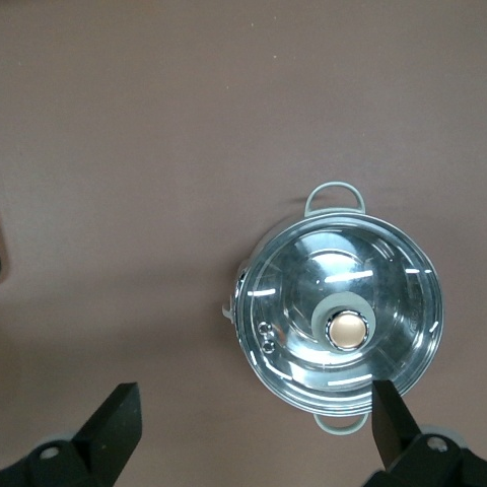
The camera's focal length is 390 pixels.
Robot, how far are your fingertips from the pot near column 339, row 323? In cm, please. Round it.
26 centimeters.

